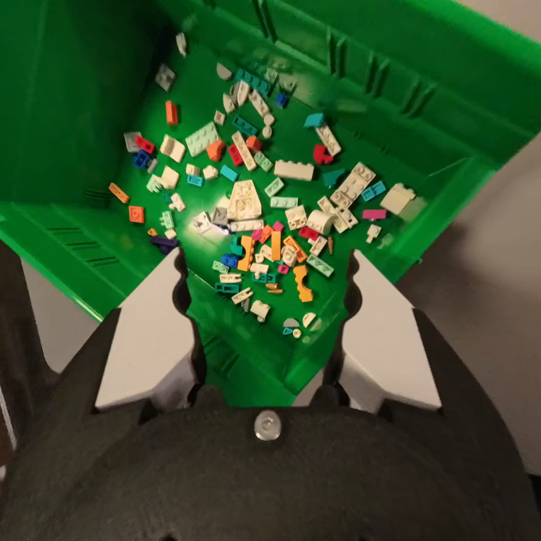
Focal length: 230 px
closer one? the green bin at (x=73, y=88) / point (x=444, y=121)
=> Point (x=444, y=121)
Give me the range from the camera to point (x=524, y=44). (in cm)
=> 7.1 centimeters
Has point (x=186, y=297) got more than 4 centimeters of space between it and the camera? (yes/no)
=> Yes
How long would a straight line from point (x=167, y=25) to the green bin at (x=73, y=88) be? (in cm)
=> 9.8 centimeters
How far from the camera would you say point (x=528, y=421) is? (in cm)
=> 18.0 centimeters
Depth to point (x=256, y=398), please. (in cm)
=> 16.6 centimeters
